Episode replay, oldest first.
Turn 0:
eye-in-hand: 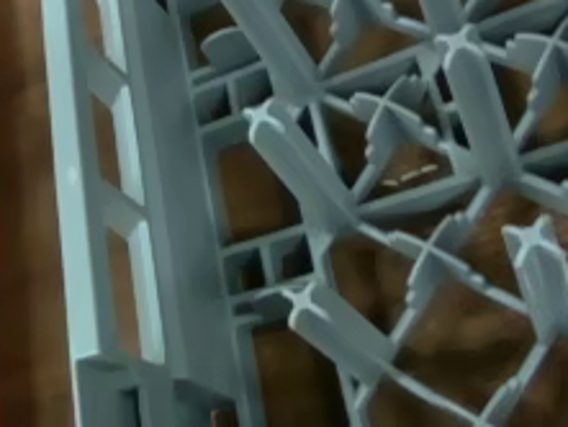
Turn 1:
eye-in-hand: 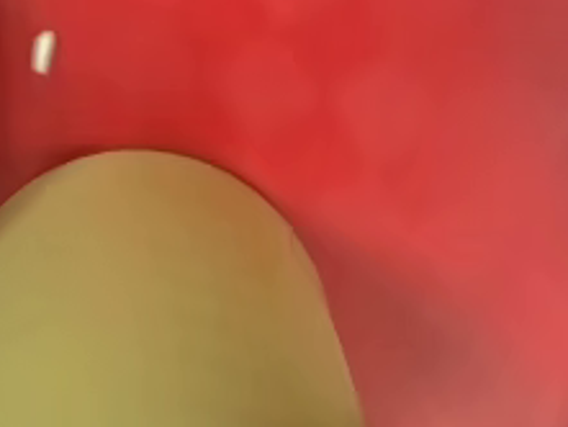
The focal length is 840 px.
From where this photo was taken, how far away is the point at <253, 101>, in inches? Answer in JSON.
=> {"value_in": 4.9}
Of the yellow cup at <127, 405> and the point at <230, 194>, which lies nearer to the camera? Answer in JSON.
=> {"value": "yellow cup at <127, 405>"}
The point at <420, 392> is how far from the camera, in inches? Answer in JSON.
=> {"value_in": 5.7}
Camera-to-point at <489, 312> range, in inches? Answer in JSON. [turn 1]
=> {"value_in": 5.6}
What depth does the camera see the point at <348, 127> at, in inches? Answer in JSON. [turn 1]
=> {"value_in": 5.1}
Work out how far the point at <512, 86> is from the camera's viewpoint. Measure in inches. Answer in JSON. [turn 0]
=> {"value_in": 12.0}
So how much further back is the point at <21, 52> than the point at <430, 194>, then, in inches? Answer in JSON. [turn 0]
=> {"value_in": 4.4}
